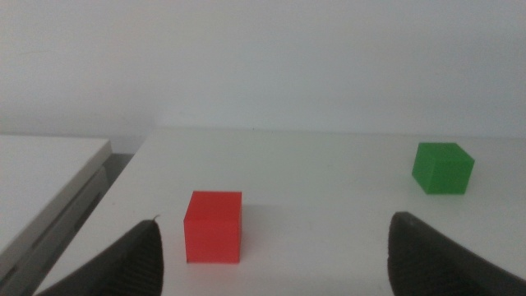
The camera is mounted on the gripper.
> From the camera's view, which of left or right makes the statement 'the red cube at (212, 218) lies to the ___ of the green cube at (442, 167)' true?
left
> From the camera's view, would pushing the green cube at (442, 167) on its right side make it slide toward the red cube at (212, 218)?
yes
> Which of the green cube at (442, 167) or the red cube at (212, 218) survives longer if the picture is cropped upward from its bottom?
the green cube
